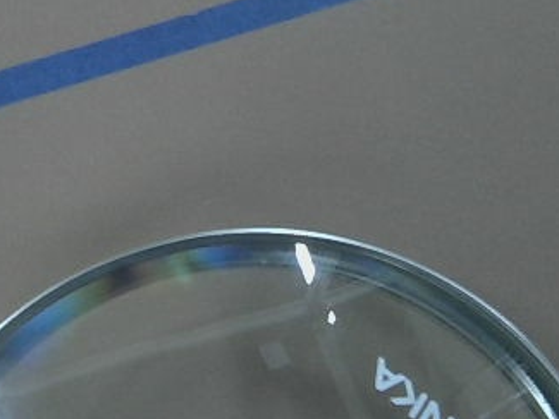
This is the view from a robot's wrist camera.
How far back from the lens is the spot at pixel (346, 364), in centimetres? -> Approx. 22.0 cm
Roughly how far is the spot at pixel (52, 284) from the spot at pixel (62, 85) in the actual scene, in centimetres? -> Approx. 5.6 cm
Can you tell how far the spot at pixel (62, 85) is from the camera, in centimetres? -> Approx. 23.6 cm
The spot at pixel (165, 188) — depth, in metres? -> Approx. 0.232 m
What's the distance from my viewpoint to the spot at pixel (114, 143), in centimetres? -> Approx. 23.4 cm
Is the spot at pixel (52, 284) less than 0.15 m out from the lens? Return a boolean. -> False
